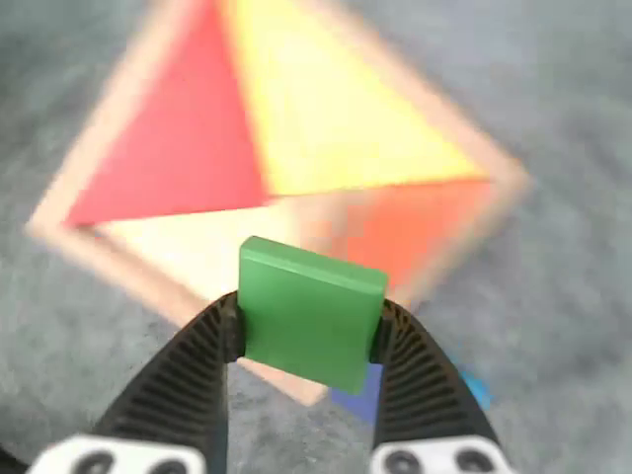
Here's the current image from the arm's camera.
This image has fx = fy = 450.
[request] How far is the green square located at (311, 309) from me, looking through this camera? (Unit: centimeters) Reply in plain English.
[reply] Approximately 10.8cm.
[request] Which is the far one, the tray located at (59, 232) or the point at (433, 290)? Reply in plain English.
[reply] Probably the point at (433, 290).
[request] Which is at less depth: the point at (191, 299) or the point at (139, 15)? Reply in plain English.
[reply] The point at (139, 15) is nearer the lens.
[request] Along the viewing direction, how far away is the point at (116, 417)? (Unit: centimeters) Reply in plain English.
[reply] Somewhere near 8.0cm.
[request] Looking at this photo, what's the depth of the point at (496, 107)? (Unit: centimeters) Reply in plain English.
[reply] Close to 15.1cm.
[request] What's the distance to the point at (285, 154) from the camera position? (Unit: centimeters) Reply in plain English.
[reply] Its depth is about 14.8cm.
